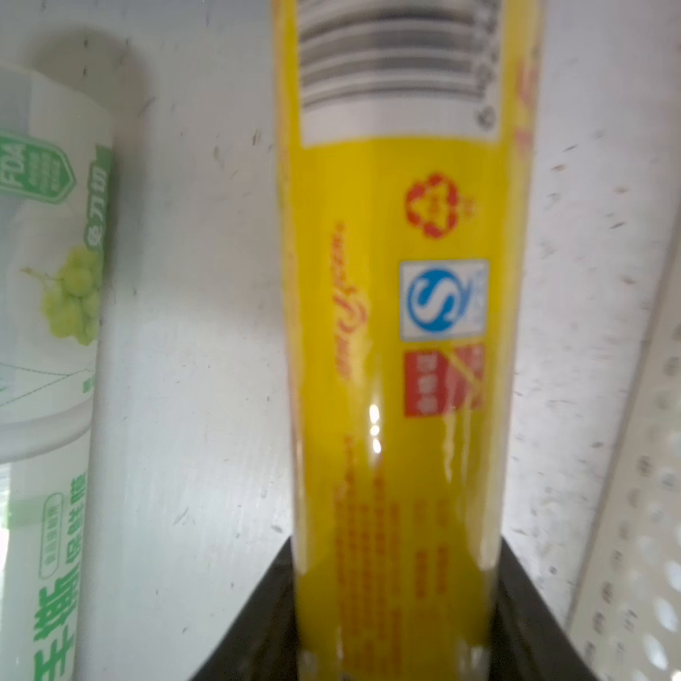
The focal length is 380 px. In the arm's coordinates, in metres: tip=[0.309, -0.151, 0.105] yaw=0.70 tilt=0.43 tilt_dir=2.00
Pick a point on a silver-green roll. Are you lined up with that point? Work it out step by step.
Silver-green roll: at (21, 331)
Where the gripper would land: (395, 554)
Error right in the picture ≈ -0.119 m
Error up in the picture ≈ 0.052 m
Picture right, in the arm's axes = (cos(yaw), sin(yaw)) = (cos(0.70), sin(0.70)) = (0.765, 0.644)
Picture up, in the arm's axes = (-sin(yaw), cos(yaw)) = (-0.644, 0.765)
Move = error right · picture right + error up · picture up = -0.119 · (0.765, 0.644) + 0.052 · (-0.644, 0.765) = (-0.125, -0.037) m
Target = tip + move = (0.309, -0.151) + (-0.125, -0.037) = (0.184, -0.188) m
Distance to move = √((-0.125)² + (-0.037)²) = 0.130 m
Lined up (within 0.02 m)? 0.130 ≥ 0.02, so no
